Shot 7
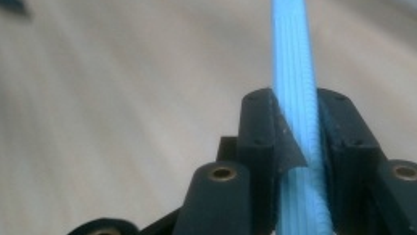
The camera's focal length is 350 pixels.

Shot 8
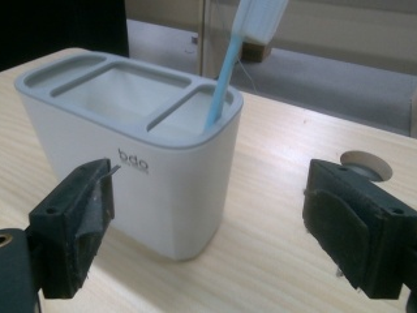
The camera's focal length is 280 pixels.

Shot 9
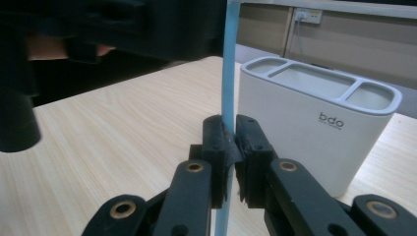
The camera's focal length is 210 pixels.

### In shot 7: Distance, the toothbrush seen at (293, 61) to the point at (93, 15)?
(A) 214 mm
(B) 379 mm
(A) 214 mm

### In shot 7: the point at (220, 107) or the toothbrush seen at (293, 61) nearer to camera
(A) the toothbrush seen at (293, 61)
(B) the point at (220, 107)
(A) the toothbrush seen at (293, 61)

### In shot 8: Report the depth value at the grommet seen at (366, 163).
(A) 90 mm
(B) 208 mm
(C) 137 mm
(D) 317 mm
(D) 317 mm

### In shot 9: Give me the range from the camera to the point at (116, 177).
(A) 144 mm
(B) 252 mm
(B) 252 mm

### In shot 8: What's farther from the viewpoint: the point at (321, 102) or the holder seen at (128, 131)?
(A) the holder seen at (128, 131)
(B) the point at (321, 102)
(B) the point at (321, 102)

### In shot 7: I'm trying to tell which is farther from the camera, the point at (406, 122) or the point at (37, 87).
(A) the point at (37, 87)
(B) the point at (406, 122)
(A) the point at (37, 87)

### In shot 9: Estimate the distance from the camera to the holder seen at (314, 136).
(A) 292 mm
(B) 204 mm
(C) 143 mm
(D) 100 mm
(B) 204 mm

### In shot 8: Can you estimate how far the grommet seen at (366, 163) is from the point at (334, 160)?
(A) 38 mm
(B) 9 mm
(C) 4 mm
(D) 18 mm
(A) 38 mm

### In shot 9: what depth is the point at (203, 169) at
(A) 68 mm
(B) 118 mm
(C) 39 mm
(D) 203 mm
(A) 68 mm

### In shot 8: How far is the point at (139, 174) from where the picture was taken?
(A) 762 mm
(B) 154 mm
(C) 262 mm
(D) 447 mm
(B) 154 mm

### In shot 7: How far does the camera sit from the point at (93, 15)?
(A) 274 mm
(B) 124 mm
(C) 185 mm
(A) 274 mm

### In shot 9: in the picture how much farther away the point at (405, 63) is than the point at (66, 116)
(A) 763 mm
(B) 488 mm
(A) 763 mm

